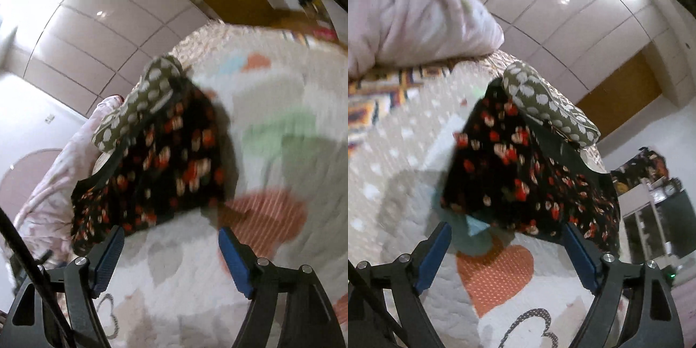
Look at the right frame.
Under 9 inches from the camera, the quilted bedspread near (x=396, y=188)? Yes or no? Answer: yes
Now determine: the green spotted pillow near (x=543, y=102) or the spot at pixel (x=400, y=131), which is farther from the camera? Answer: green spotted pillow near (x=543, y=102)
The spot at pixel (x=393, y=102) — depth (inches)? Leave out the unit. Answer: 7.4
Give me the direct distance from the green spotted pillow near (x=543, y=102) to the quilted bedspread near (x=396, y=188). [inches] Leave out the unit. Answer: 16.7
Give me the range from the camera to the spot at pixel (x=480, y=40). [inches] Leave out the unit. Answer: 14.6
